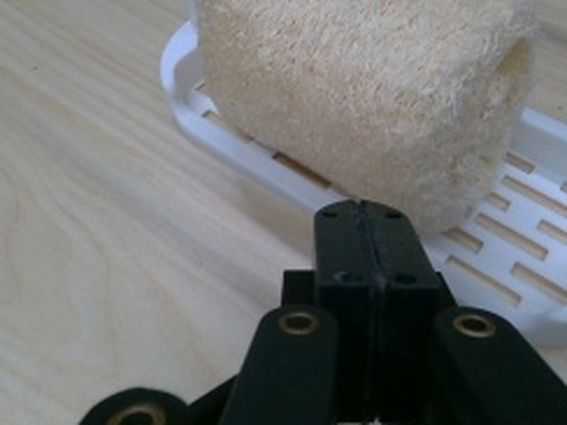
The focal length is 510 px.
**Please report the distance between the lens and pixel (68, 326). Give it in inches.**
5.5in

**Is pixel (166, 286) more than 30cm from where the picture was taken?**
nope

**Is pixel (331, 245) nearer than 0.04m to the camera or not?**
nope

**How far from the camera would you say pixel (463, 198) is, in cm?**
13.5cm

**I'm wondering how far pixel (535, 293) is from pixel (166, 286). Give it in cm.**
10.1cm

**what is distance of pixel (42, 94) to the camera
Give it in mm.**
188mm

